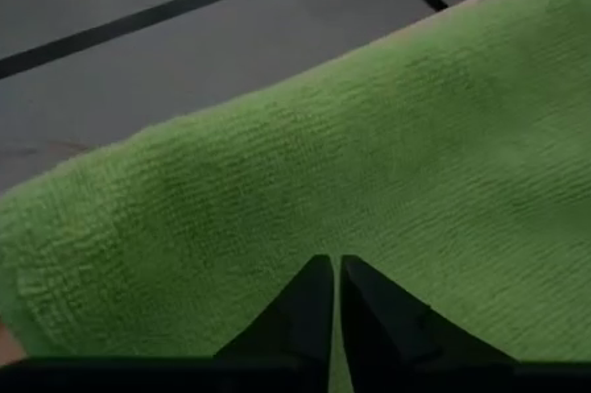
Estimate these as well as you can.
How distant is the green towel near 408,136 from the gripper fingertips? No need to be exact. 5 cm
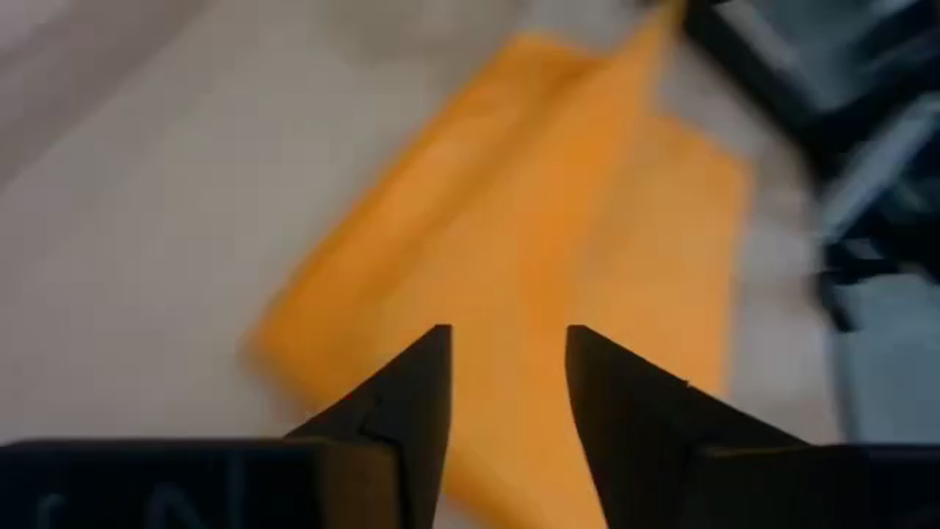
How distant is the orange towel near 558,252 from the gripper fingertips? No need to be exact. 13 cm
